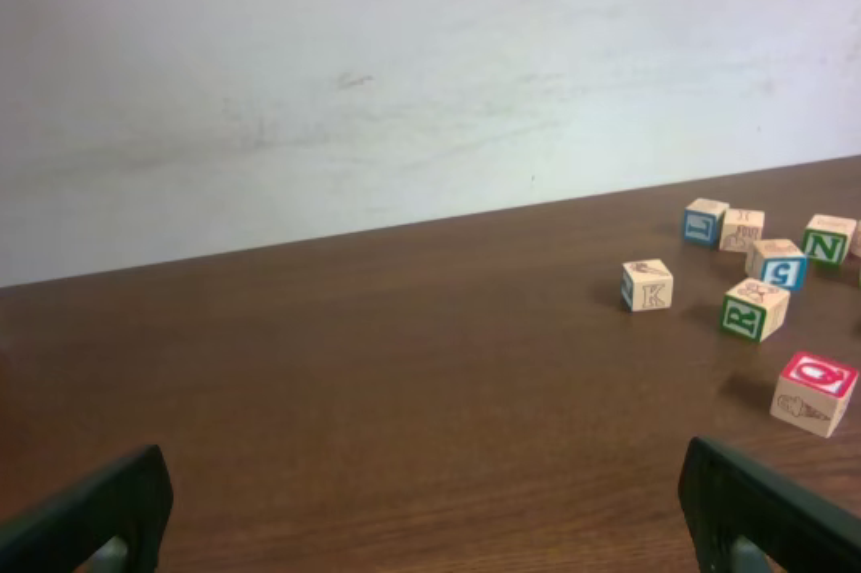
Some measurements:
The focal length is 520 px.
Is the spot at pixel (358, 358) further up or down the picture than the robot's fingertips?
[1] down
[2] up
2
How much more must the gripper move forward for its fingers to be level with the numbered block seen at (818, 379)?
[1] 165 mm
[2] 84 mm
1
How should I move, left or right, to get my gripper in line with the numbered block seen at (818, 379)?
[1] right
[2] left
1
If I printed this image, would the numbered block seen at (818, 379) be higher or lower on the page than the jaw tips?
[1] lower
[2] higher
2
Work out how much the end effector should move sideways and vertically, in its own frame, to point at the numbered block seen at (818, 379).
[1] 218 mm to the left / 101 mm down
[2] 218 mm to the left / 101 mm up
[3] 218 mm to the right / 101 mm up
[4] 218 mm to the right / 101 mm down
4
